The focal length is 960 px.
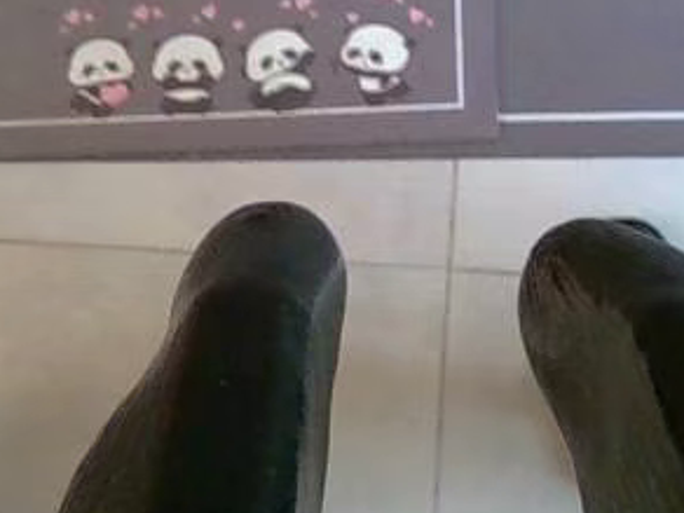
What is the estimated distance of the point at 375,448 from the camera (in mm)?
657

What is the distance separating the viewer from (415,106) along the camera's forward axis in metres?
0.63

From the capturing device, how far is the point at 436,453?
2.134ft

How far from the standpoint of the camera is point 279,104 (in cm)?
64.5

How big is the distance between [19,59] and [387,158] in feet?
0.89

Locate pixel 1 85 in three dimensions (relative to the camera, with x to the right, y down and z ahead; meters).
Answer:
(-0.242, -0.122, 0.682)

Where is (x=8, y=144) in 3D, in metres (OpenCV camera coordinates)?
(-0.237, -0.080, 0.685)

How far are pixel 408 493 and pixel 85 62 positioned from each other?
1.215 feet

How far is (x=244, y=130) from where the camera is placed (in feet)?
2.14

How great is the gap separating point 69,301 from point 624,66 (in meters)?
0.42

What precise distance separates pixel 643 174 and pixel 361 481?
0.913 ft

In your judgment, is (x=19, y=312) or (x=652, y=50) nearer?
(x=652, y=50)

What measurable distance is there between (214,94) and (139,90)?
0.05m

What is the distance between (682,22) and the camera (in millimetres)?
602

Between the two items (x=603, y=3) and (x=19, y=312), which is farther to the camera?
(x=19, y=312)

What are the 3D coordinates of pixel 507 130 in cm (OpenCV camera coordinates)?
(10.9, -8.4, 62.5)

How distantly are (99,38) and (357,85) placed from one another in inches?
7.27

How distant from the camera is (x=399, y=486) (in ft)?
2.15

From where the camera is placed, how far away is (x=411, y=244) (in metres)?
0.65

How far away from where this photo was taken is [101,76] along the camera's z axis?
0.67 meters
